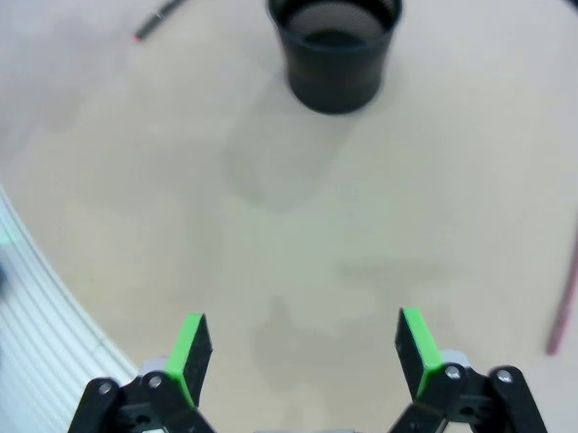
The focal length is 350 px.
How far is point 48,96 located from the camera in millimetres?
316

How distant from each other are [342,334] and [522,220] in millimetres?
179

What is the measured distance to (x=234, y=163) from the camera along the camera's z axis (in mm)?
284

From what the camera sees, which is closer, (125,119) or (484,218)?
(484,218)

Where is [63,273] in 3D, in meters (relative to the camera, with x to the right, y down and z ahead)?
(-0.223, 0.055, 0.296)

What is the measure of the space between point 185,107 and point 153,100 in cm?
3.4

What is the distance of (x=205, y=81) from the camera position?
294mm

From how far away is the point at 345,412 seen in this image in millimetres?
256

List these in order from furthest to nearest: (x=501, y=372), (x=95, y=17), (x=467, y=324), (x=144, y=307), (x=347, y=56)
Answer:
(x=95, y=17) > (x=144, y=307) > (x=467, y=324) > (x=347, y=56) > (x=501, y=372)

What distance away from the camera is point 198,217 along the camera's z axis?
284 mm

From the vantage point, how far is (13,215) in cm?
46.1

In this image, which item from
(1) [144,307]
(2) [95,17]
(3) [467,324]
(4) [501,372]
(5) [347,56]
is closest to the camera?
(4) [501,372]

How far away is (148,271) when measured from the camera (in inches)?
11.24

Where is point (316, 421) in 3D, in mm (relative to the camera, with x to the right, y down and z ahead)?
(22, 171, 258)

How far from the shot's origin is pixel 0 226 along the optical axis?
464 mm

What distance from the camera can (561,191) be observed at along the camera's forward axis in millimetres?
249

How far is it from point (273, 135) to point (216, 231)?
0.091m

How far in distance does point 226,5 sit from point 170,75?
0.294 feet

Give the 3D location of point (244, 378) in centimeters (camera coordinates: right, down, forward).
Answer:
(-3.7, 13.3, 26.9)

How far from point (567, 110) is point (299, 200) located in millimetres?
278

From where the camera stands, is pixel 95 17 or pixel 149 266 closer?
pixel 149 266

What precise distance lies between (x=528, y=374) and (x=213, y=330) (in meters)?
0.280
